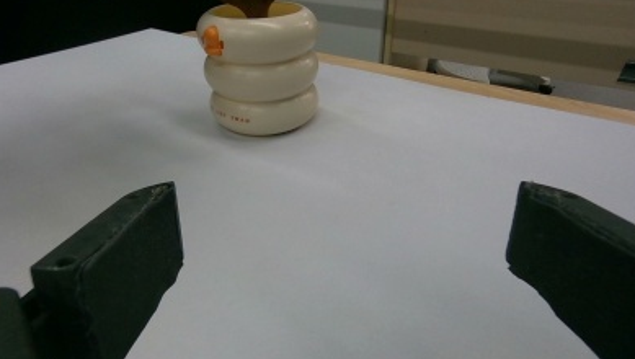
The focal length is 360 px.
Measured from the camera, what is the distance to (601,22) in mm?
1087

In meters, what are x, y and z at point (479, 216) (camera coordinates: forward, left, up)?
(0.229, -0.104, -0.024)

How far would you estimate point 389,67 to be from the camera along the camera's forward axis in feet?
1.663

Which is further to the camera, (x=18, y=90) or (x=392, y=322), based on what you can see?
(x=18, y=90)

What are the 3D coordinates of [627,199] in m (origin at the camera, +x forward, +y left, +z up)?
(0.239, -0.208, -0.014)

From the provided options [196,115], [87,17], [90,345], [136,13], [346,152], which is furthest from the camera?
[136,13]

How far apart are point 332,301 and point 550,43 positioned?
54.34 inches

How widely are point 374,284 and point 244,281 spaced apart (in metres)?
0.069

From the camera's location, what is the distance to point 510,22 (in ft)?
4.002

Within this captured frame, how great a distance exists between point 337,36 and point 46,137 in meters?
1.440

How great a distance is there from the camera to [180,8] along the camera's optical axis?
4.236ft

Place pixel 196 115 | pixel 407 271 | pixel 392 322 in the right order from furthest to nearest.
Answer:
1. pixel 196 115
2. pixel 407 271
3. pixel 392 322

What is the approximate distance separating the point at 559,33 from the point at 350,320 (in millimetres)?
1378

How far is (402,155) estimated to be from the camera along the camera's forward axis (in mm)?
290

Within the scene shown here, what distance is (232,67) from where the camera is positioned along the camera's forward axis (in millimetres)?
281

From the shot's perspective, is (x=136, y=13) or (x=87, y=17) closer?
(x=87, y=17)

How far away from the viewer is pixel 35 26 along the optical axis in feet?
2.940

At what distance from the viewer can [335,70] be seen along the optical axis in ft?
1.495

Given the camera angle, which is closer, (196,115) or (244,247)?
(244,247)

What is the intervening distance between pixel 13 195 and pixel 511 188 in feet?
1.177

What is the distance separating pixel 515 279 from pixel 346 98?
0.828 ft

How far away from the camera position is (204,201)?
0.246 meters

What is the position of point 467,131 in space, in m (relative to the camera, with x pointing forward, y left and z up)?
(0.322, -0.136, 0.044)
